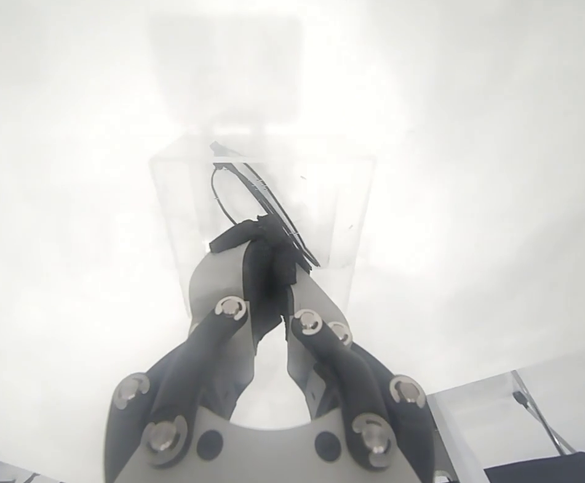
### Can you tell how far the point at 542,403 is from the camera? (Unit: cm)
166.6

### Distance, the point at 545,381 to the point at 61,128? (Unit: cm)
219.0

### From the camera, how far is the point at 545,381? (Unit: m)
1.551

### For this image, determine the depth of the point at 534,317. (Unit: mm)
237

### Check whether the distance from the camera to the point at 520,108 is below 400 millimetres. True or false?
true

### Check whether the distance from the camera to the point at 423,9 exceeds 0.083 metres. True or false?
true

